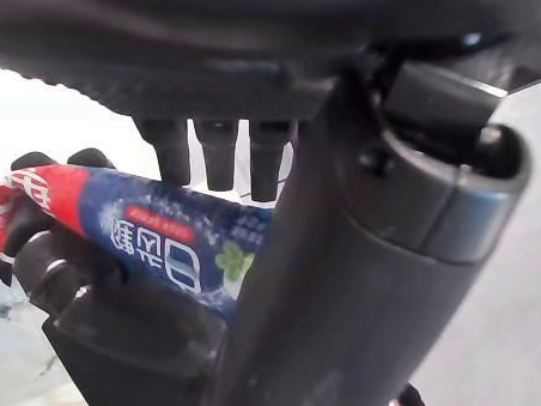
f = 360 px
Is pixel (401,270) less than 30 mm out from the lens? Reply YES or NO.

NO

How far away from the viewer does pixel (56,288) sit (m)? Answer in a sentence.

Pixel (56,288) lies at roughly 0.116 m from the camera.

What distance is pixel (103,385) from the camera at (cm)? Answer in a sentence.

The depth of pixel (103,385) is 12.2 cm.

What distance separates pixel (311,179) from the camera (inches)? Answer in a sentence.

From where the picture was taken, pixel (311,179) is about 2.4 in away.

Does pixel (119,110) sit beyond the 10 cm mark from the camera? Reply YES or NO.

NO

